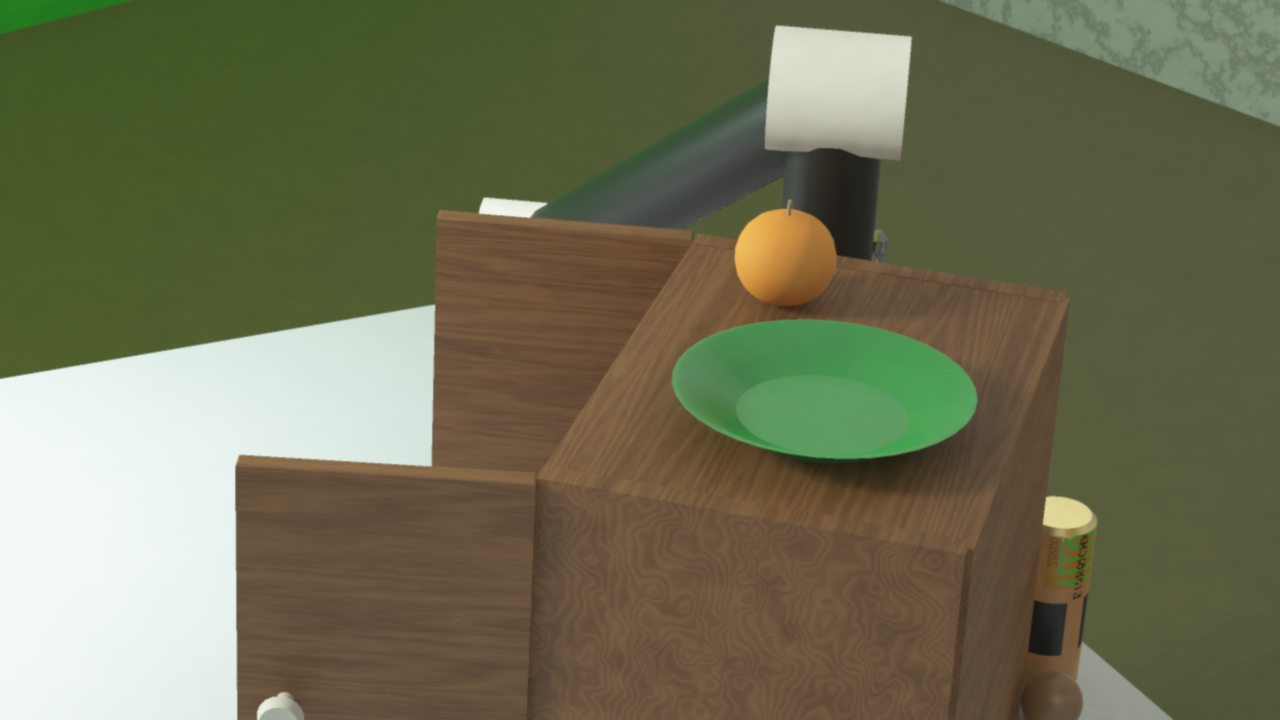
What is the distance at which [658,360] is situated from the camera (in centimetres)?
200.6

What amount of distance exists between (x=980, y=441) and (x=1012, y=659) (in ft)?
0.86

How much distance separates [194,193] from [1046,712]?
2.76m

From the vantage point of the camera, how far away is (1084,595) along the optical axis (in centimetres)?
224.3

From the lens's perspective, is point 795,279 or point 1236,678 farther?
point 1236,678

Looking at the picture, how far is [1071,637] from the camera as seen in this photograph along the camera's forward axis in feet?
7.38

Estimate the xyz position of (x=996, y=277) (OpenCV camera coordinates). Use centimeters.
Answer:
(51.2, -11.8, 462.7)

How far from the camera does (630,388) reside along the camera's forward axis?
1969mm

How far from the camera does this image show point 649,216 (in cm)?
235.0

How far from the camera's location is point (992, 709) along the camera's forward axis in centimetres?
206.3

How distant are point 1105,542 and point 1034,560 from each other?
1.80 m

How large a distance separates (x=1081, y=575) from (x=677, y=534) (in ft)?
1.56

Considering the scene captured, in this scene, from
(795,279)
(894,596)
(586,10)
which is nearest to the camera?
(894,596)

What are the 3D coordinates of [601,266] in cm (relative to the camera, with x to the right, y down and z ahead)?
(-2.6, -6.3, 218.9)

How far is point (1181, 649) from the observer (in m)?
3.73

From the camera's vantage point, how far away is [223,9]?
17.871 feet

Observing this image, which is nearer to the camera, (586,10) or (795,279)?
(795,279)
